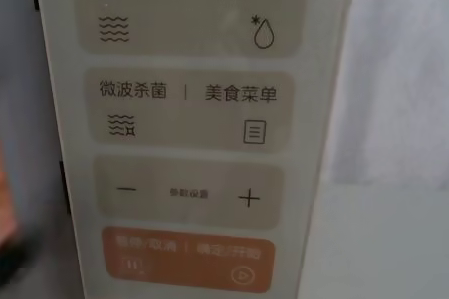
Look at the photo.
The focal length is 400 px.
Tip to tip, the button at (207, 193) measures about 5.8 cm.
